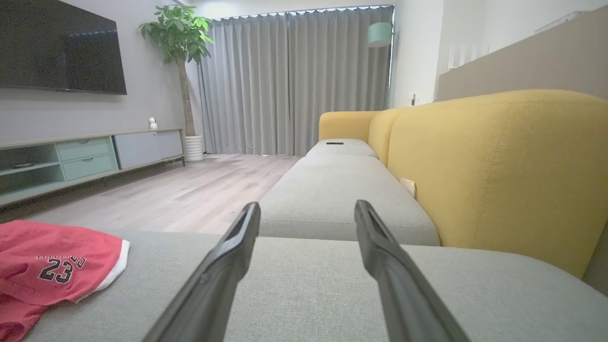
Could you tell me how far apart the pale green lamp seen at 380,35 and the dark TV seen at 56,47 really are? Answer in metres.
About 3.183 metres, straight-line.
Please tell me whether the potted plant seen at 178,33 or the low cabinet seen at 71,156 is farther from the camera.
The potted plant, I'd say.
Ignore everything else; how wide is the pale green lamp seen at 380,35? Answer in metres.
It's about 0.293 metres across.
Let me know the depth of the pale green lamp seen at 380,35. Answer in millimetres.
2794 millimetres from the camera.
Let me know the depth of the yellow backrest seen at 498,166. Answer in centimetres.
The depth is 49.0 centimetres.
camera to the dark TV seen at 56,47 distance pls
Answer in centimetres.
It's 176.9 centimetres away.
